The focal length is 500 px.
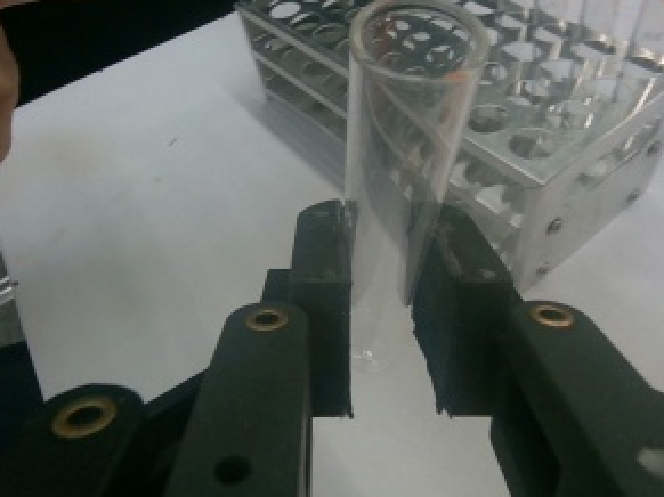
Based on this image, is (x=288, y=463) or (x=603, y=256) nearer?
(x=288, y=463)

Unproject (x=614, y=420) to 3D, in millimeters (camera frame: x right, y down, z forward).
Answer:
(31, 19, 53)

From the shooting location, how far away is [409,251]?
0.08m

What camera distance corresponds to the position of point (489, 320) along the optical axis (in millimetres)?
78

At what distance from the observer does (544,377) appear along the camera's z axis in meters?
0.06

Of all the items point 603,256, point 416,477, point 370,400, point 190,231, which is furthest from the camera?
point 190,231

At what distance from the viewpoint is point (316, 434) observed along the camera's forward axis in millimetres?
208

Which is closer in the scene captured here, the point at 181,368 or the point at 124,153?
the point at 181,368

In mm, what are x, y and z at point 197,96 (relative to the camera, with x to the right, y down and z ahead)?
(-106, -119, 392)

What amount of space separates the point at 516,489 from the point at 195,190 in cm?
28.5

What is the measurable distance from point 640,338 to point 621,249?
0.163 ft

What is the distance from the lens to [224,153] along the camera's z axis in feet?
1.12

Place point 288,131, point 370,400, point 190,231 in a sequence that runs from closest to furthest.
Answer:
point 370,400 < point 190,231 < point 288,131

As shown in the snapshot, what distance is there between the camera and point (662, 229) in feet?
0.80

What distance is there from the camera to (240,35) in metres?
0.45

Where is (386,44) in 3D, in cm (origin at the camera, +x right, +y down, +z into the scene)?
(0.7, -2.8, 6.7)

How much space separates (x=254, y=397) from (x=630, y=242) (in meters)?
0.24

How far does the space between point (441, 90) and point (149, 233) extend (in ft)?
0.90

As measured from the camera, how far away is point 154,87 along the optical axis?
0.41 metres

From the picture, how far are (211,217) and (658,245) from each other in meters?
0.24

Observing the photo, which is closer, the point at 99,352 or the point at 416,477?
the point at 416,477

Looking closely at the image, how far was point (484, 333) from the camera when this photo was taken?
78 millimetres

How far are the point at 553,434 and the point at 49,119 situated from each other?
451 millimetres
